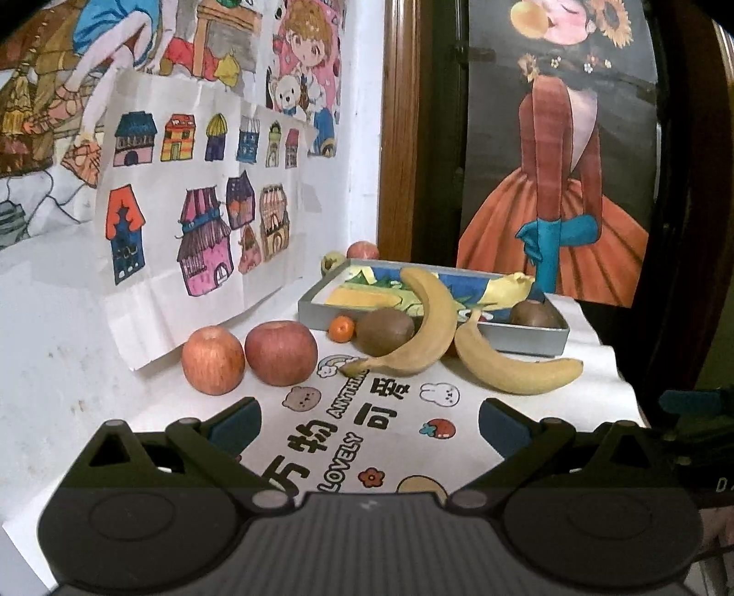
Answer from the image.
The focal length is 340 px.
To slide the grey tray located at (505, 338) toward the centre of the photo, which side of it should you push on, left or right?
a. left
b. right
b.
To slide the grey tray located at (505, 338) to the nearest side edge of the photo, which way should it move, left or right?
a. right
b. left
a.
